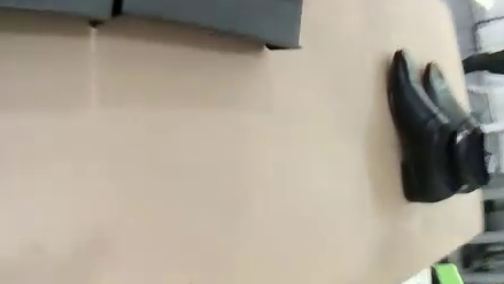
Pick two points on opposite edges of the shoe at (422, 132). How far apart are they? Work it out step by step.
True span ≈ 21.3 cm
Endpoints: (414, 79), (434, 202)
Span in the image = √((434 - 414)² + (202 - 79)²) = 125 px
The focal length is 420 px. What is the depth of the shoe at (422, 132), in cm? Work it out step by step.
Depth = focal length × true span / span in the image = 420 × 21.3 / 125 = 71.6 cm
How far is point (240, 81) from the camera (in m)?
0.468
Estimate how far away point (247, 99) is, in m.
0.473
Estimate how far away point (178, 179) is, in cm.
39.6
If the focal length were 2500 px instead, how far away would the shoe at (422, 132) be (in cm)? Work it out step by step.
Depth = focal length × true span / span in the image = 2500 × 21.3 / 125 = 426.0 cm
